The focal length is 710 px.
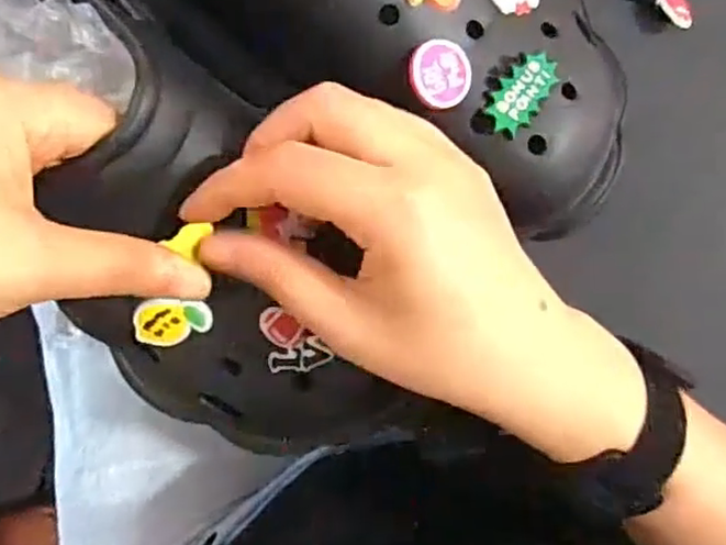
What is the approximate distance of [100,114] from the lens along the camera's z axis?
8.79 inches

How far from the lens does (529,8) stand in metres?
0.271

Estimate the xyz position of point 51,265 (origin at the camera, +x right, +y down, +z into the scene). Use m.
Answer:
(-0.088, -0.003, 0.208)

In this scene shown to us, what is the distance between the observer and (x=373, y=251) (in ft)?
0.690

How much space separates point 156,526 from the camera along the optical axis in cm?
50.0

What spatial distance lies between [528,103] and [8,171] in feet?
0.582

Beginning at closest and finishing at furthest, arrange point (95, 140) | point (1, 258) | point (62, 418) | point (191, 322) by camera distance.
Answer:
point (1, 258)
point (95, 140)
point (191, 322)
point (62, 418)

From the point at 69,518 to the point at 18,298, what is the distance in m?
0.395

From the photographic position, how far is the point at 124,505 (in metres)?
0.511

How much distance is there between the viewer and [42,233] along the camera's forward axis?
0.206 m

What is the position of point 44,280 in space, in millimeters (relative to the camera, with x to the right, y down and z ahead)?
(-89, 2, 208)

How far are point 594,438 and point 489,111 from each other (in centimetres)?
12.4

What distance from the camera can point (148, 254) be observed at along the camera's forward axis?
0.744 feet

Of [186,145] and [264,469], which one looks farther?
[264,469]

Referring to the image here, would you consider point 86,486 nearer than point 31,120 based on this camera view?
No

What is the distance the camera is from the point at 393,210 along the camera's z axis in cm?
20.4

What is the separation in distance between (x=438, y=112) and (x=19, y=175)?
140mm

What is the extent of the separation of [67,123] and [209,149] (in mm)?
46

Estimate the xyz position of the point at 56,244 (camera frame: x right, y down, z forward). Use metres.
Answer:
(-0.087, -0.009, 0.209)

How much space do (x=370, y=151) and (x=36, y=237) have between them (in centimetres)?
9.9

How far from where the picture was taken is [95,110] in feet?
0.728

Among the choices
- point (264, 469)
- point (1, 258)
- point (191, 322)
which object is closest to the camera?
point (1, 258)
